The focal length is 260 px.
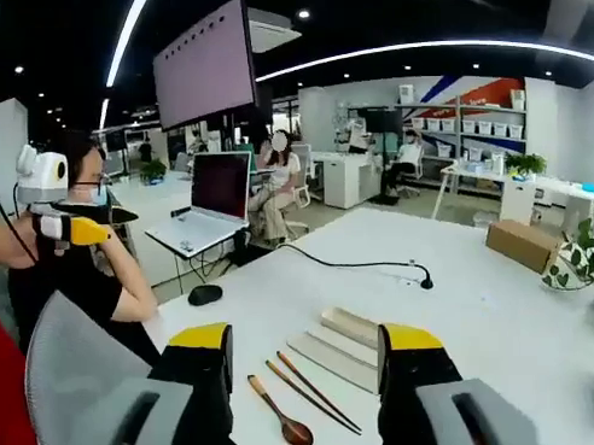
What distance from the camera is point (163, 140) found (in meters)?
4.050

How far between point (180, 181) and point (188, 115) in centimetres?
234.7

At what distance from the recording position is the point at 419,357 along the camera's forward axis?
0.070 metres

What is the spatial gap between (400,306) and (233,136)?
2.772 ft

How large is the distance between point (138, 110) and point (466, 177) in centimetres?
742.3

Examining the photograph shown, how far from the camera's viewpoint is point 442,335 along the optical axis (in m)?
0.453

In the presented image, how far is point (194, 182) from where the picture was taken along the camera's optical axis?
3.363 ft

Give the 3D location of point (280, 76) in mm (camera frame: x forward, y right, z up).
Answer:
(5771, -423, 3731)

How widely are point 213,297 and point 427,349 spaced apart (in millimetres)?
649

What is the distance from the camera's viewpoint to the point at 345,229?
1.090 meters

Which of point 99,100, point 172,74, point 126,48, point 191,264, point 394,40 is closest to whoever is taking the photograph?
point 172,74

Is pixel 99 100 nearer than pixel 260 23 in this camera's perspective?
No

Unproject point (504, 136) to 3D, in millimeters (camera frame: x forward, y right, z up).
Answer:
(3656, 4159, 1680)

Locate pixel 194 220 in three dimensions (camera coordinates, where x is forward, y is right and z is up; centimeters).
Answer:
(94.1, -39.7, 0.8)

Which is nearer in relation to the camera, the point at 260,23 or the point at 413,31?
the point at 260,23

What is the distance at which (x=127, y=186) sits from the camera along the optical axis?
3.047 meters

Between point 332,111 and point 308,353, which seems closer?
point 308,353

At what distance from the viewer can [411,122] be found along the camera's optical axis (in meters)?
5.330

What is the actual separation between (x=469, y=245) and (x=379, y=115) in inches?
152.09

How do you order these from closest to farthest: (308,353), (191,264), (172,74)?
(308,353), (172,74), (191,264)

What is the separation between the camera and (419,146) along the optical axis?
4.703 metres

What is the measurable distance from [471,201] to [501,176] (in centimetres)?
187.5

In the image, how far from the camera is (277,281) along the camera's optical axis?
0.738 m
